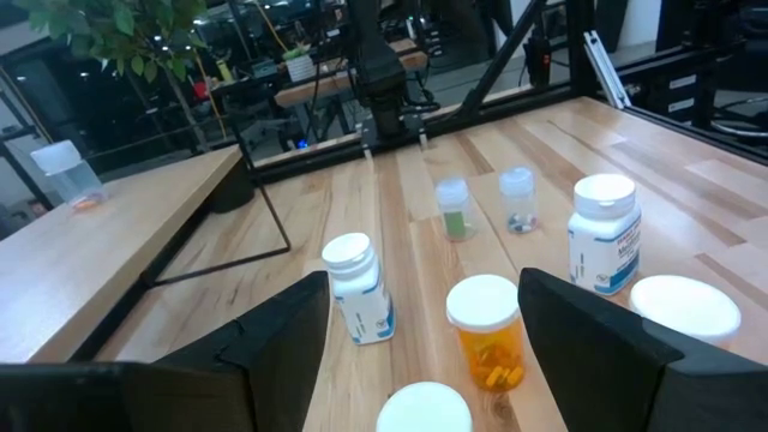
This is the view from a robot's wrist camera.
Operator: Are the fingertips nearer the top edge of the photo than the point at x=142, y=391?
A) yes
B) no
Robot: A) yes
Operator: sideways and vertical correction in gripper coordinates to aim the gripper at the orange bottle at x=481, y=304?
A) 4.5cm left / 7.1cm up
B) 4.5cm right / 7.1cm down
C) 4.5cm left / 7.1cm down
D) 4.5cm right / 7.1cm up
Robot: B) 4.5cm right / 7.1cm down
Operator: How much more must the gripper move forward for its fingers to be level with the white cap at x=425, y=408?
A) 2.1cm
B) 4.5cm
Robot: B) 4.5cm
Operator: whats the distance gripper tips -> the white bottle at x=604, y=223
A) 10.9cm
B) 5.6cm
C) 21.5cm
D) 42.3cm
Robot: C) 21.5cm
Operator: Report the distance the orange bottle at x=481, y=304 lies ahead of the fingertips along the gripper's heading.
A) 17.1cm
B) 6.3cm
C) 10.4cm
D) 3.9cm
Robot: C) 10.4cm
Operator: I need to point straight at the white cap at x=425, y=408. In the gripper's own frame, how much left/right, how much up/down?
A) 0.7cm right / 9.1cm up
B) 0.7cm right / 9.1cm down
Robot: B) 0.7cm right / 9.1cm down
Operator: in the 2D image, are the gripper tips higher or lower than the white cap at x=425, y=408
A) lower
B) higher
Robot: B) higher
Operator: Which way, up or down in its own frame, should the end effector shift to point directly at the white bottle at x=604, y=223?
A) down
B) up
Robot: A) down
